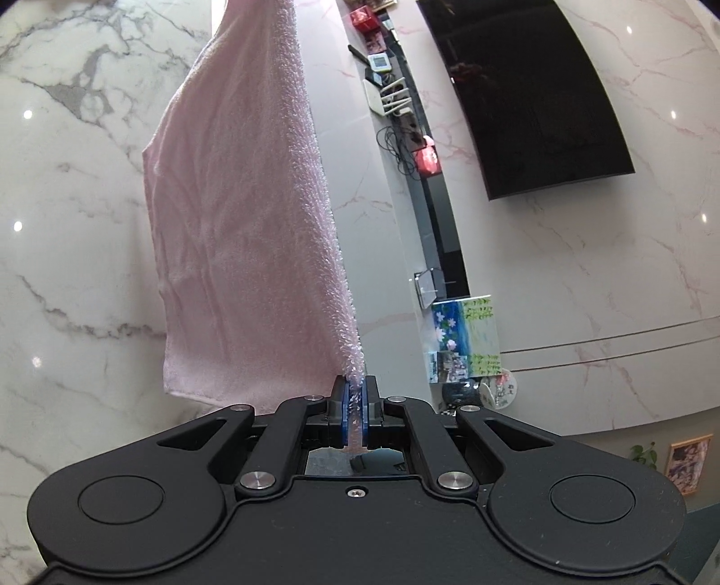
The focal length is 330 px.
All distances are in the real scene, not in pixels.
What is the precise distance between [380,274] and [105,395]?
1.240 m

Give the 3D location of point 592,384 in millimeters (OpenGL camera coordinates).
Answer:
(1113, -385, -1283)

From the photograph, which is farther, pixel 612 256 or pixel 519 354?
pixel 519 354

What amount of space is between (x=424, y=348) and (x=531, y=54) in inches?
57.02

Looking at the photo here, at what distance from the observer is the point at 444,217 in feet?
5.086

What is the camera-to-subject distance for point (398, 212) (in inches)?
55.69

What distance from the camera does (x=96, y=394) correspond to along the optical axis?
0.293 metres

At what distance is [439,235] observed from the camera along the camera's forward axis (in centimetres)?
158.2

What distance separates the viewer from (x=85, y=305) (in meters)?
0.300

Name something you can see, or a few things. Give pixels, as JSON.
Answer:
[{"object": "table", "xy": [68, 225]}, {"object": "towel", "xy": [243, 216]}]

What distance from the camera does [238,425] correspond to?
7.8cm

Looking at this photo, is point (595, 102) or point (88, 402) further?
point (595, 102)

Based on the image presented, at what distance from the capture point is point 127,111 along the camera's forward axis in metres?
0.348

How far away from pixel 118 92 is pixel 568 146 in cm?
147.6

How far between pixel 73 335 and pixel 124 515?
0.369 m

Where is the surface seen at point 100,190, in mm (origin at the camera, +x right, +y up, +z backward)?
(-333, 146, -321)

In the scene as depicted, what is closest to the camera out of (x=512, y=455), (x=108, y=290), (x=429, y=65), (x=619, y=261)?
(x=512, y=455)

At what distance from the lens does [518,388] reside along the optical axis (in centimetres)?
147.2
